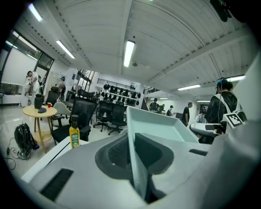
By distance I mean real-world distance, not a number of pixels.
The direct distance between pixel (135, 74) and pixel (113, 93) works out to 1.71 m.
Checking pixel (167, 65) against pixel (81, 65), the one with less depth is pixel (167, 65).
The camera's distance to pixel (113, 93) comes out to 2.78 m.
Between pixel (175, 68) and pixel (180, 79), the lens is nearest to pixel (175, 68).
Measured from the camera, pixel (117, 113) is 2.18 m away.
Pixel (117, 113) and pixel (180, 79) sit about 3.33 m from each other.
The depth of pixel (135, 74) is 3.33 m.
